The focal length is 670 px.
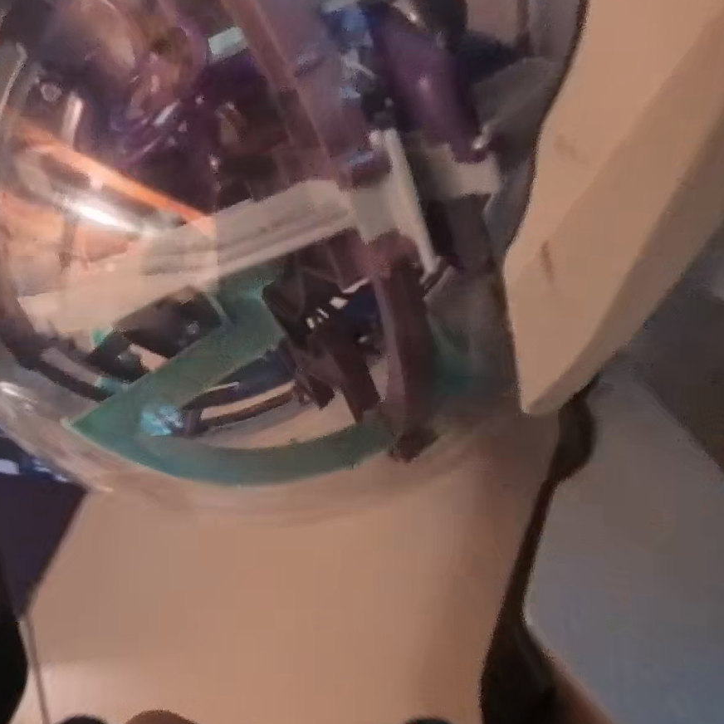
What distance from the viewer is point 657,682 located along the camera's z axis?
0.069 metres

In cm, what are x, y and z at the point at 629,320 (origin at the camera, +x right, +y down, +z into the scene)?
(3.5, -0.6, 10.0)

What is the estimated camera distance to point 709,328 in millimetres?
172

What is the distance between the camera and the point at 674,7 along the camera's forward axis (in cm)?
7.5

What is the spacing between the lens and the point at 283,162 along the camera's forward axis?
101 millimetres

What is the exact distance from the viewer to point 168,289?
0.103m

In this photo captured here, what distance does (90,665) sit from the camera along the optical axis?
0.335m

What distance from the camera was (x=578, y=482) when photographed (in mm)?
93

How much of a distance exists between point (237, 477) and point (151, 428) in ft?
0.064

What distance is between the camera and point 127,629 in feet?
1.042

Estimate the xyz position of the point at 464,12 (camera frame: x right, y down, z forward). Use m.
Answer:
(0.015, -0.055, 0.111)

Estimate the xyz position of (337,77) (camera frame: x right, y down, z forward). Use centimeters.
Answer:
(-0.5, -4.2, 10.1)

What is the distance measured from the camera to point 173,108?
99 millimetres
